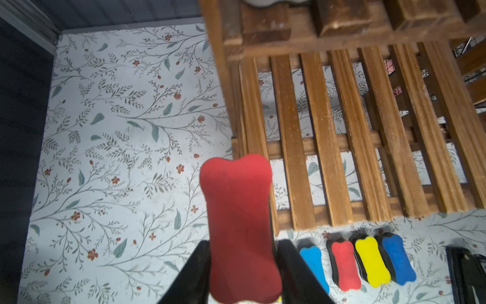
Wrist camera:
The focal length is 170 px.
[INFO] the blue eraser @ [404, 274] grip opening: 1.4 inches
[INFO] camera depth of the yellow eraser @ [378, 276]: 10.9 inches
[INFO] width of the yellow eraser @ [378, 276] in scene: 1.4 inches
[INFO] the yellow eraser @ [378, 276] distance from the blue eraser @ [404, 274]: 1.6 inches
